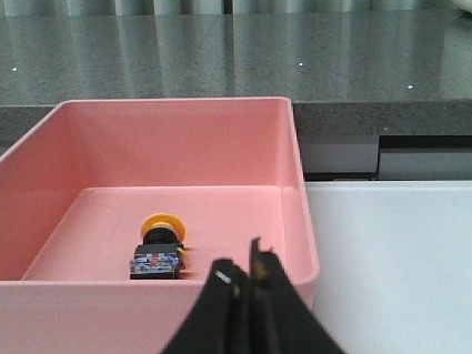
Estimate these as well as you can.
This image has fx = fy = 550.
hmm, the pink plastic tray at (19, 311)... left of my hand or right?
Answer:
left
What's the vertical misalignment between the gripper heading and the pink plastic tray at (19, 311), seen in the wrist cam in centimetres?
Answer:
11.0 centimeters down
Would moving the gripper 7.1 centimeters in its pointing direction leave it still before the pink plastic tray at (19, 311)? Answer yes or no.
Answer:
yes
